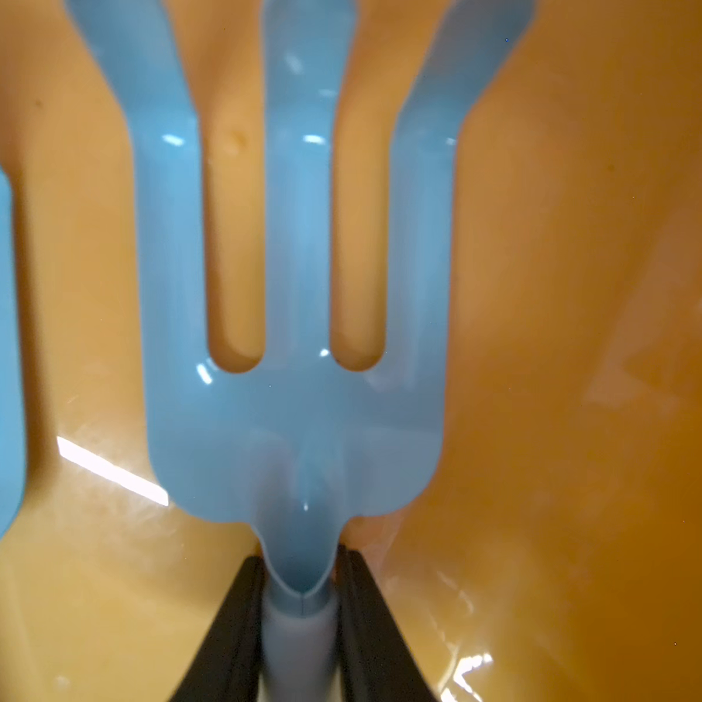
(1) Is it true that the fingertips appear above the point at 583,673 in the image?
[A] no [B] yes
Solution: B
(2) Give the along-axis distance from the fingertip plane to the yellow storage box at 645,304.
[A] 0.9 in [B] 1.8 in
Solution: A
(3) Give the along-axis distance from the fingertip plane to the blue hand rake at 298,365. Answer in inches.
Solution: 0.5 in
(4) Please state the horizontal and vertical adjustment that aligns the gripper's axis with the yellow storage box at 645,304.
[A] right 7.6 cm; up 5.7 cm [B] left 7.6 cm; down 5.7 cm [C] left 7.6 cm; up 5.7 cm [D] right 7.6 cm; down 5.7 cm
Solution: A
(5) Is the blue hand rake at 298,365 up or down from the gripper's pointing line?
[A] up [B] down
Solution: A
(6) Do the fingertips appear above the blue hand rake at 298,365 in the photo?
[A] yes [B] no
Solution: B
